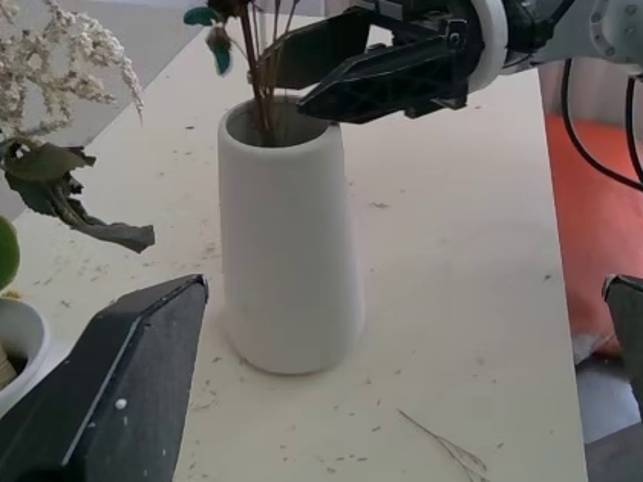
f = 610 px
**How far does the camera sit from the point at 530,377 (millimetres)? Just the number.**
331

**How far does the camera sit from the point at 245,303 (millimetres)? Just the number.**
311

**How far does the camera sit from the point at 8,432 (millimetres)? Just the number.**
63

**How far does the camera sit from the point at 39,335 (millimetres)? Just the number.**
186

